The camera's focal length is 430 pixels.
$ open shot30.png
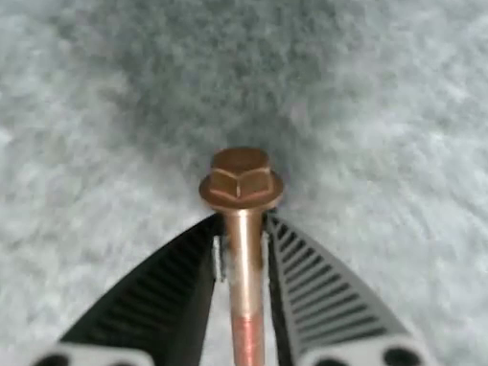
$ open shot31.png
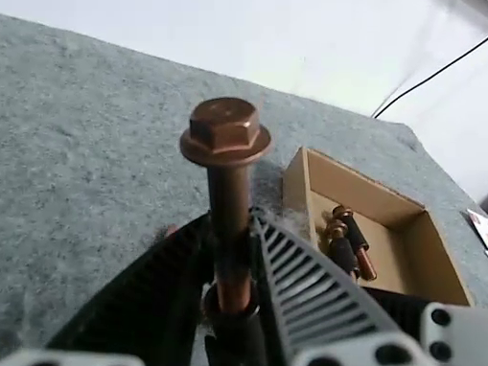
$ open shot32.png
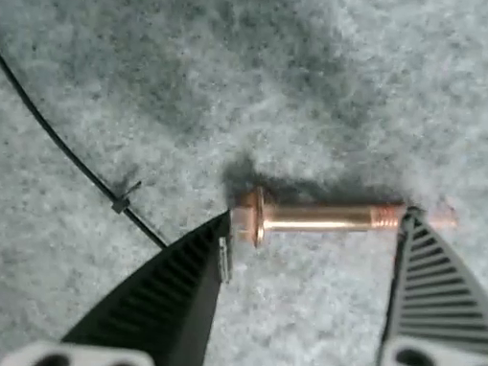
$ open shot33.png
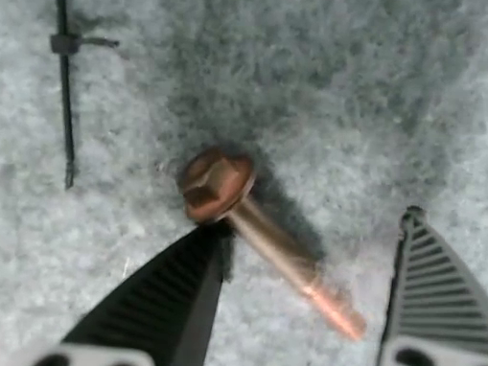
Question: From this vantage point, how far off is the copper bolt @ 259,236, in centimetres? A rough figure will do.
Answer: It's about 12 centimetres away.

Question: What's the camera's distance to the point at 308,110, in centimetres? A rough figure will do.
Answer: The camera is 12 centimetres from the point at 308,110.

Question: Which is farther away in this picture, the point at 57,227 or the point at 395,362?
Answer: Farther: the point at 57,227

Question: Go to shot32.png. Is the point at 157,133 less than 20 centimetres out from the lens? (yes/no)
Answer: yes

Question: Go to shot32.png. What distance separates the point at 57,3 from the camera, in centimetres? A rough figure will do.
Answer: About 14 centimetres.

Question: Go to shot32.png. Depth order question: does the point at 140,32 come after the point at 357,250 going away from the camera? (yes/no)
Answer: no

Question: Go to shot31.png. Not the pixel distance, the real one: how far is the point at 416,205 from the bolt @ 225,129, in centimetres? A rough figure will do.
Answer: Best guess: 38 centimetres.

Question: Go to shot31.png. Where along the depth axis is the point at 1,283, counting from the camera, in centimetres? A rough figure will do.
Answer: Roughly 21 centimetres.

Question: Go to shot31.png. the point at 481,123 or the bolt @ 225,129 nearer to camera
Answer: The bolt @ 225,129 is closer to the camera.

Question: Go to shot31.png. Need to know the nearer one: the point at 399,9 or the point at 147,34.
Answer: The point at 147,34 is nearer.

